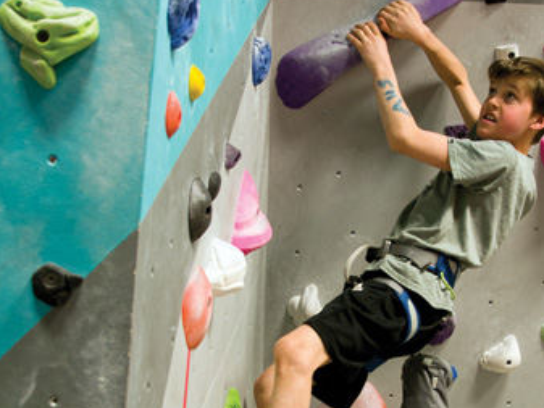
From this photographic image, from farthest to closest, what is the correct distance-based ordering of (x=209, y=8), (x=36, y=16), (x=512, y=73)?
(x=512, y=73)
(x=209, y=8)
(x=36, y=16)

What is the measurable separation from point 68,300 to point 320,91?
1.40 meters

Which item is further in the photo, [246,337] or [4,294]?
[246,337]

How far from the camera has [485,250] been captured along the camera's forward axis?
7.15 feet

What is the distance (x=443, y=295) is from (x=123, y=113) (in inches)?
41.6

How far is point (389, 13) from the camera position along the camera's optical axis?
8.04ft

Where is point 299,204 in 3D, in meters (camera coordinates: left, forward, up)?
(-0.09, 2.73, 0.00)

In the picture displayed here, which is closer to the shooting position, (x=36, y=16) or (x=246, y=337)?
(x=36, y=16)

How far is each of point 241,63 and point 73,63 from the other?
844 mm

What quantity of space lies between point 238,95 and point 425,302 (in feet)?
2.19

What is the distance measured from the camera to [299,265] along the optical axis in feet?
9.09

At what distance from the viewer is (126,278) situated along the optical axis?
136 cm

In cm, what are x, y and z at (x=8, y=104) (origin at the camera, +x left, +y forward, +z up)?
(39, 136, 15)

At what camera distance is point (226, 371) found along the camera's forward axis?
2297 mm

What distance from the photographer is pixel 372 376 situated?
2.81 meters

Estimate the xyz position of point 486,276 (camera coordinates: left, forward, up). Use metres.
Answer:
(-0.68, 2.75, -0.23)

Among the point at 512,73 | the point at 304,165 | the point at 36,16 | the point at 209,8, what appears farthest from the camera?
the point at 304,165

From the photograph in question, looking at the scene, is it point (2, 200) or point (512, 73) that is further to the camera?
point (512, 73)

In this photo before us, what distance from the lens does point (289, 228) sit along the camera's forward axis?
108 inches

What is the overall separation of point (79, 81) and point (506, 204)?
3.87ft

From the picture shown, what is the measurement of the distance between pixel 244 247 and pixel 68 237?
962 mm

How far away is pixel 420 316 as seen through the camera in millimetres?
2128

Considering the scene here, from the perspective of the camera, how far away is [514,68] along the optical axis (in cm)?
224
